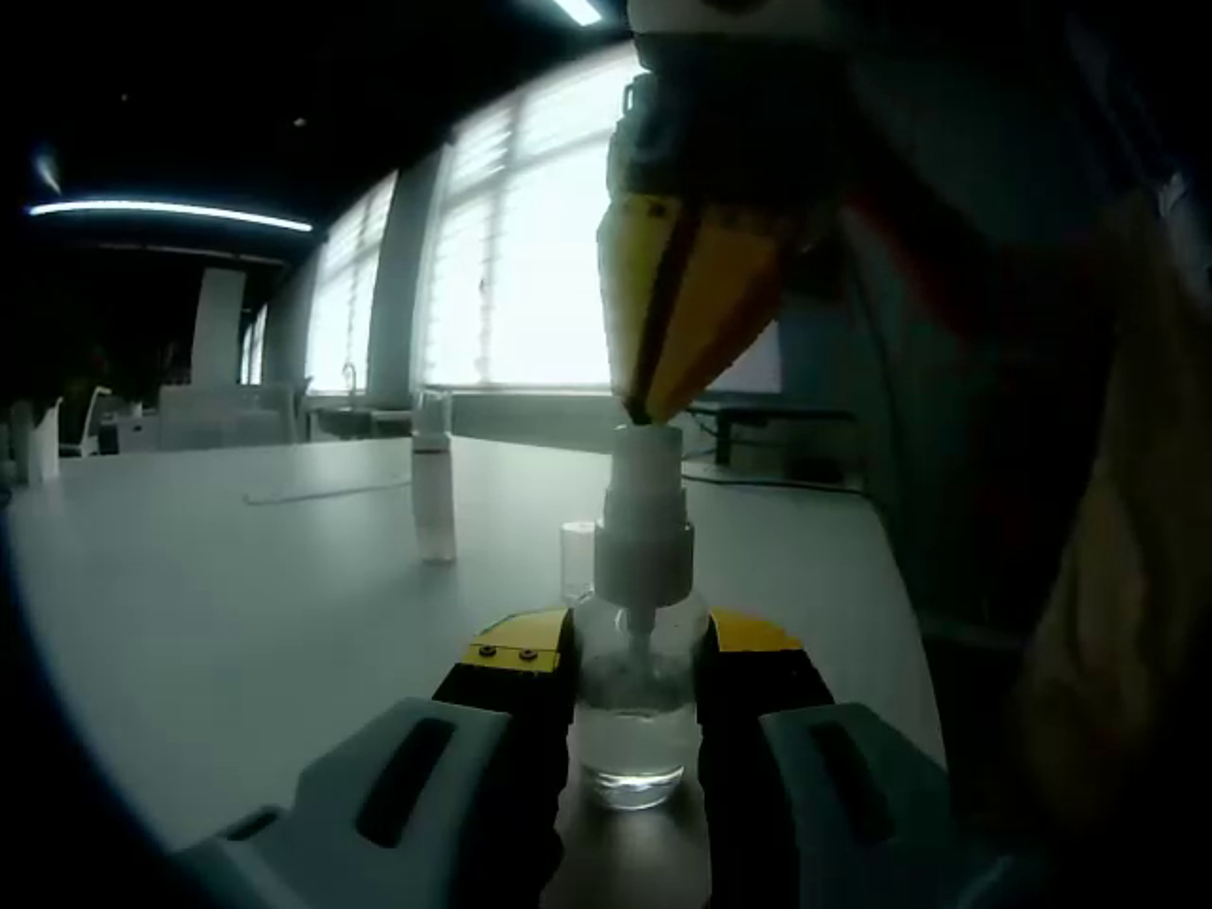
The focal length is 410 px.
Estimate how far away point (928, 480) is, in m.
0.81
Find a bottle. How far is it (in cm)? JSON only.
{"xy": [641, 623], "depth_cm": 8.2}
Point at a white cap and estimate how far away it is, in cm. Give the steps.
Position in the image: (646, 534)
Endpoints: (599, 528), (692, 528)
Apparent size = 692 - 599 = 93 px
Real size ~ 2.0 cm
Distance = focal length * real size / apparent size = 410 * 2.0 / 93 = 8.8 cm
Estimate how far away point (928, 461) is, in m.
0.80
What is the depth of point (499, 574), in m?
0.26
